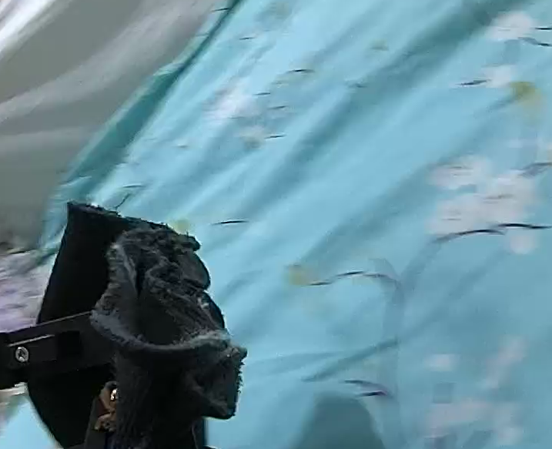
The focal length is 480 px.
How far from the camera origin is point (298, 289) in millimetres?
257

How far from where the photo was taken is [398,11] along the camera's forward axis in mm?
311

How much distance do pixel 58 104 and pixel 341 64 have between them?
1.433 feet

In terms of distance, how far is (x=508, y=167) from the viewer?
7.33 inches

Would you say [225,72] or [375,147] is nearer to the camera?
[375,147]

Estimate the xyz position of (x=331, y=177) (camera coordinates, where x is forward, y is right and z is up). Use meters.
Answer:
(0.291, 0.035, 0.029)

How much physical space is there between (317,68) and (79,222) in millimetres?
249

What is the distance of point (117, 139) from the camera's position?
0.63 m

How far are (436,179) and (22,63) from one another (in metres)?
0.58

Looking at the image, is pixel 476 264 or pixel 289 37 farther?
pixel 289 37

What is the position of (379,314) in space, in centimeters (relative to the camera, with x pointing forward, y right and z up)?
(20.4, 4.7, -3.7)

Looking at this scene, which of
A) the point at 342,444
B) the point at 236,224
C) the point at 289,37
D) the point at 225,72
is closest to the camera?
the point at 342,444

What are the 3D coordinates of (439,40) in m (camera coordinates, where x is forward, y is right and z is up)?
(0.269, 0.107, 0.114)

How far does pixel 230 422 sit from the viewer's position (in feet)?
0.76

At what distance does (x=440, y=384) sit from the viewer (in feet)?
0.52

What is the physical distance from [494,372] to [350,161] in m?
0.17

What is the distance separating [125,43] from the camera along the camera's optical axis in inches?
23.66

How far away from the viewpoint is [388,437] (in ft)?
0.53

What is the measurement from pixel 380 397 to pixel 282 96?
0.27m

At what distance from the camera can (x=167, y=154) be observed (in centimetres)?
56.1

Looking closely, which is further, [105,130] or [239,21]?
[105,130]

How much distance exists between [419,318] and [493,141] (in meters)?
0.09

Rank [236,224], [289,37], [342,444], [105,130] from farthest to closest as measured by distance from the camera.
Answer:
[105,130] > [289,37] > [236,224] > [342,444]
